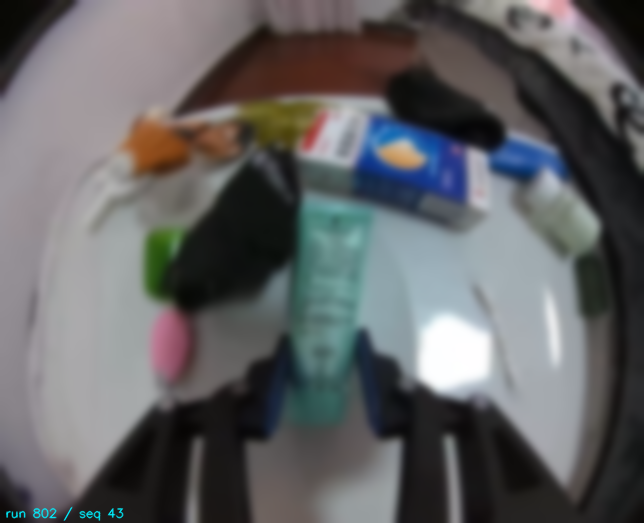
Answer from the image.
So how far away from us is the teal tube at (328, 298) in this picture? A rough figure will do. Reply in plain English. 0.11 metres or so.
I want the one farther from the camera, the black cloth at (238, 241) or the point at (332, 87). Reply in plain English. The point at (332, 87), it's more distant.
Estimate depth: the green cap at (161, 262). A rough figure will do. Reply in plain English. Approximately 0.13 metres.
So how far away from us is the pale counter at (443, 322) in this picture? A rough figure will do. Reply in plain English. I'd say 0.13 metres.
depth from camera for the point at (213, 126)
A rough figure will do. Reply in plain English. Its depth is about 0.14 metres.
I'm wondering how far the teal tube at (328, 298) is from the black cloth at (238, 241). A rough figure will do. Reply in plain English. Best guess: 0.05 metres.
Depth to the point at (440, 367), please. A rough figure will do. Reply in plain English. 0.12 metres or so.
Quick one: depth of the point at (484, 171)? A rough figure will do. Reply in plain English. It's about 0.12 metres away.
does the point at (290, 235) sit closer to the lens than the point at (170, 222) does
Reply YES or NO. YES
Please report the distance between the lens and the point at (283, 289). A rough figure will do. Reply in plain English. The camera is 0.14 metres from the point at (283, 289).
